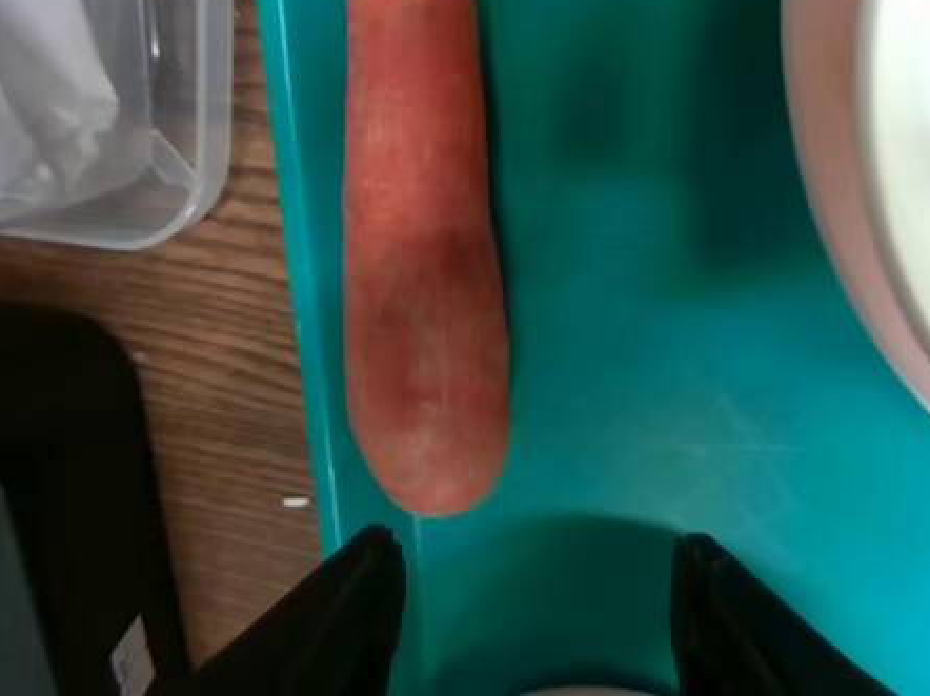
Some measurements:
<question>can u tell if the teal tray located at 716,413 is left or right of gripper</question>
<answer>right</answer>
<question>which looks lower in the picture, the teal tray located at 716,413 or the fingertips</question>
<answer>the fingertips</answer>
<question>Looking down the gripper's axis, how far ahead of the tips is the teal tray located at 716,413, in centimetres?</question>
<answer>about 4.1 cm</answer>
